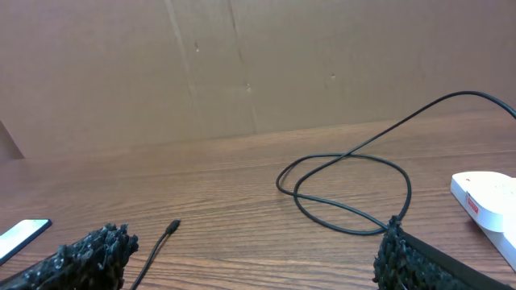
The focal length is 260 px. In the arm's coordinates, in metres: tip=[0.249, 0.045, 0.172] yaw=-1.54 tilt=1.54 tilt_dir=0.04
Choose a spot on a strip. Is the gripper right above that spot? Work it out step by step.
Strip: pixel (488, 197)
Going straight down, the gripper lands: below the picture
Error right in the picture ≈ 0.210 m
Error up in the picture ≈ 0.143 m
Picture right, in the arm's axes = (cos(yaw), sin(yaw)) = (cos(-1.54), sin(-1.54)) = (0.031, -1.000)
Picture up, in the arm's axes = (-sin(yaw), cos(yaw)) = (1.000, 0.031)
Move = error right × picture right + error up × picture up = 0.210 × (0.031, -1.000) + 0.143 × (1.000, 0.031) = (0.150, -0.206) m
New position = tip + move = (0.249, 0.045) + (0.150, -0.206) = (0.399, -0.161) m
Distance to move = √(0.150² + (-0.206)²) = 0.255 m
Lined up (within 0.02 m)? 0.255 ≥ 0.02, so no
